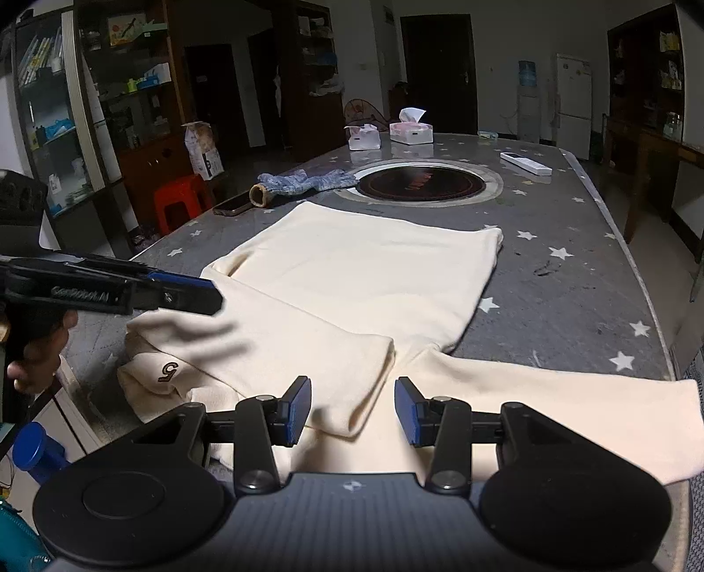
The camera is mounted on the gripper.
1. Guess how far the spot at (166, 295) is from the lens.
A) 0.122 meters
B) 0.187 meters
B)
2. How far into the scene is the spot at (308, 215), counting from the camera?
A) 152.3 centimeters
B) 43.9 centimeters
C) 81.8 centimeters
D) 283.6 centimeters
B)
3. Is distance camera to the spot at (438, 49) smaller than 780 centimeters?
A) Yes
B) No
A)
